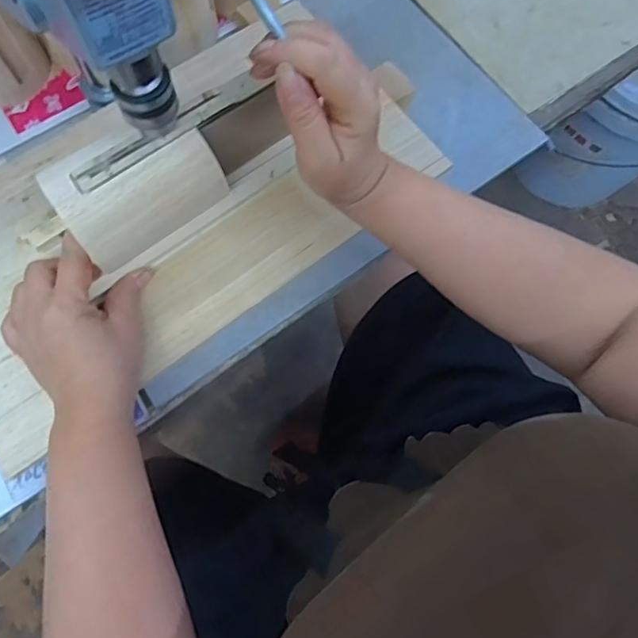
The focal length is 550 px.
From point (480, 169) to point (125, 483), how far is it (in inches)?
14.15

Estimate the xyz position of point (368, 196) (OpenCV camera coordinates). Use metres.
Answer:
(0.030, -0.078, 0.335)

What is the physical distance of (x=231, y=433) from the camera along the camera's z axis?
107.4 cm

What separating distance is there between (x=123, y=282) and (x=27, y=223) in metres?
0.10

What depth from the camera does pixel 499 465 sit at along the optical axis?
26.5cm

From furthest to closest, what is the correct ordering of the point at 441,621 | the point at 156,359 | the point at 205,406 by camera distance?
the point at 205,406
the point at 156,359
the point at 441,621

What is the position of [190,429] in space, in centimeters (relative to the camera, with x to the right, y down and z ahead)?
(-24.3, 19.7, 105.9)

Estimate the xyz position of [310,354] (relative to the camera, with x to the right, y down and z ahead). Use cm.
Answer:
(-2.0, 6.1, 108.6)

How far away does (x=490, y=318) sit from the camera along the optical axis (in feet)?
1.11

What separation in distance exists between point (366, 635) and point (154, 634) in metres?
0.12

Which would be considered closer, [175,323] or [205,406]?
[175,323]

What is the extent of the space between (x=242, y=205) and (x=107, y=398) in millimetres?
166

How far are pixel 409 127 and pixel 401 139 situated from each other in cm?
1.3

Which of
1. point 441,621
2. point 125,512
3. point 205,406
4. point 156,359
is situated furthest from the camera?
point 205,406

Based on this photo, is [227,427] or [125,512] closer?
[125,512]

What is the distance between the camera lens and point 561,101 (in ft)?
1.64

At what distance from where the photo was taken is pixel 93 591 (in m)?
0.29

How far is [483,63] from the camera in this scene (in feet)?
1.61

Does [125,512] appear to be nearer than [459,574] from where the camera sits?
No

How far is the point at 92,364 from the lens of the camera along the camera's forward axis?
332mm

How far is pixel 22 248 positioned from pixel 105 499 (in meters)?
0.20

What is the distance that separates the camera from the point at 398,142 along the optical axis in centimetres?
45.1

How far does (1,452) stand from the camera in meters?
0.37
